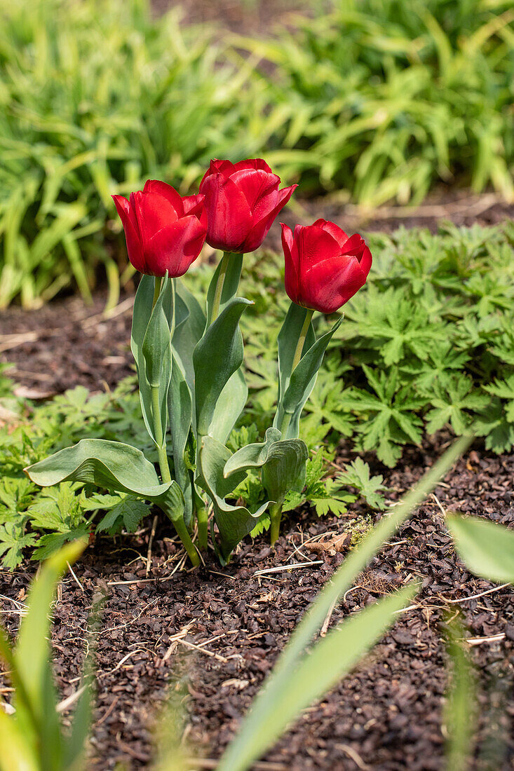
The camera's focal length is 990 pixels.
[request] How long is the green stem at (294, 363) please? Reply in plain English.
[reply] Judging from the image, the green stem at (294, 363) is about 176 mm long.
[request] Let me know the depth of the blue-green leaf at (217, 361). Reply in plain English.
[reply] The camera is separated from the blue-green leaf at (217, 361) by 704 mm.
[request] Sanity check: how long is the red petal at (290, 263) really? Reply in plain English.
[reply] The longest visible dimension of the red petal at (290, 263) is 53 mm.
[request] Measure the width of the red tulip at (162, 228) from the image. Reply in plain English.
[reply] Width-wise, the red tulip at (162, 228) comes in at 57 mm.
